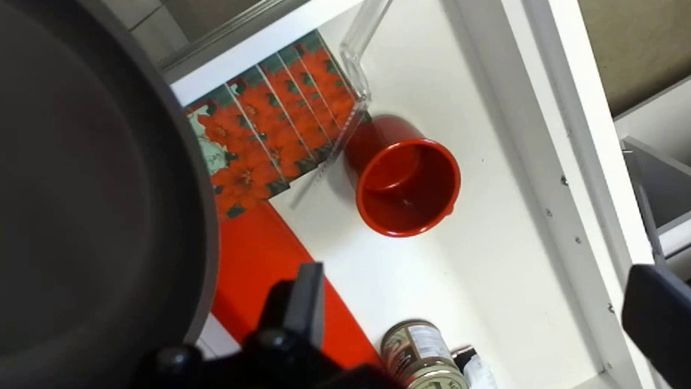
How far into the scene is the pulled-out drawer at (502, 271), counting from the camera? Roughly is fine.
61 cm
what's the real distance point (502, 210) to the pulled-out drawer at (502, 271)
Roughly is fine.
8 cm
Check which of point (197, 264) and point (452, 79) is farther from the camera.
point (452, 79)
Depth of point (404, 193) from the viewer? Roughly is fine.
52 cm
What distance is point (287, 185) from the camera at? Roughly is fine.
51 cm
I need to know which of point (502, 210) and point (680, 295) is farther from the camera.
point (502, 210)
